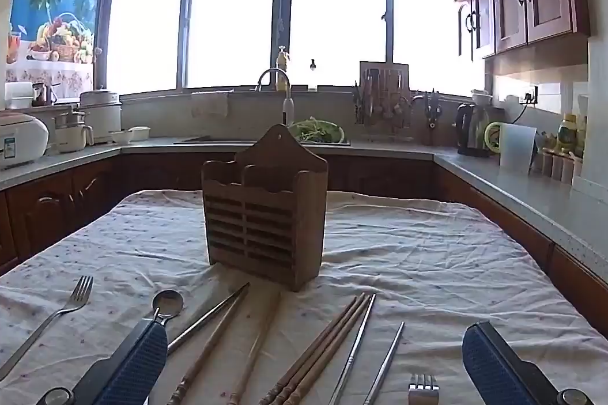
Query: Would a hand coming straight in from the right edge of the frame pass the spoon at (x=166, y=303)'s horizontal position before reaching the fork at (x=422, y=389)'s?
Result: No.
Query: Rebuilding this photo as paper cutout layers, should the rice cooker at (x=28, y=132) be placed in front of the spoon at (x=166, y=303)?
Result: No.
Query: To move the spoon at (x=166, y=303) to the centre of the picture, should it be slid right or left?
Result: Right.
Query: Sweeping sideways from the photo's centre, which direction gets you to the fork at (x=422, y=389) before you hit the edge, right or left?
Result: Right.
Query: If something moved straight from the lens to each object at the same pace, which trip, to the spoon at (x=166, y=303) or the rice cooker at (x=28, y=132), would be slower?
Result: The rice cooker.
